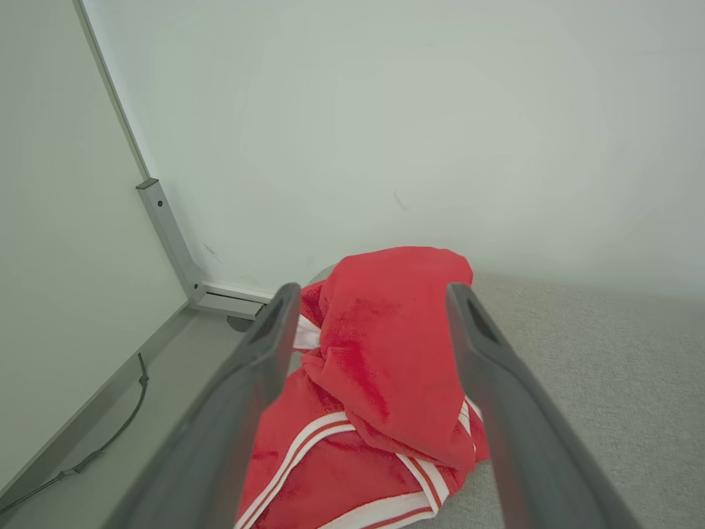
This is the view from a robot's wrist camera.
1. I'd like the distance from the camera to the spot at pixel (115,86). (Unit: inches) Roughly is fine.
26
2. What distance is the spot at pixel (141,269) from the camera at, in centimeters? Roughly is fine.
75
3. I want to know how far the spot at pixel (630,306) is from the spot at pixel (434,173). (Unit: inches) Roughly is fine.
12
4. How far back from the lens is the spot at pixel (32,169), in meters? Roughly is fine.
0.54
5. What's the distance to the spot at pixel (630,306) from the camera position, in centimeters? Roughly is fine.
38
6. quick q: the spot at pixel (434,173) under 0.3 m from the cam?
no
